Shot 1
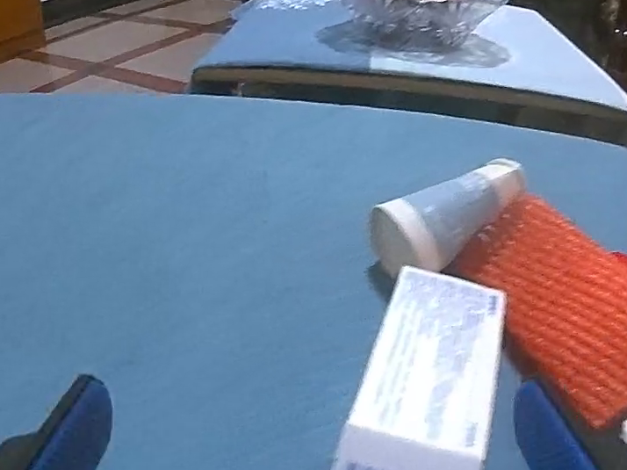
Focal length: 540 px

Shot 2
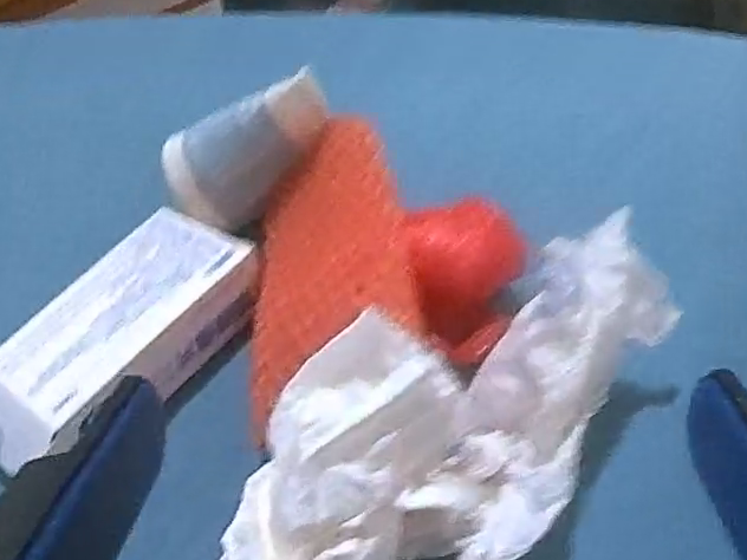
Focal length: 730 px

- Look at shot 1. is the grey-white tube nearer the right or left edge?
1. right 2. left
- 1.
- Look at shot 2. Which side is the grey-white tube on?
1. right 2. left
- 2.
